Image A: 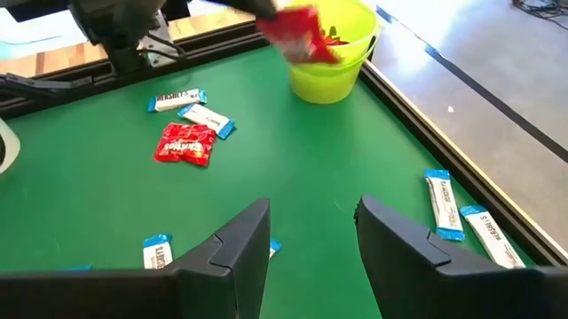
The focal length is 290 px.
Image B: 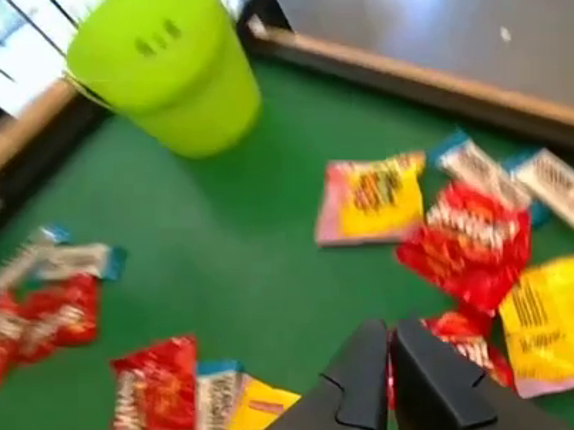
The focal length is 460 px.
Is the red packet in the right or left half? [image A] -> Left.
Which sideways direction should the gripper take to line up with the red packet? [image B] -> Right.
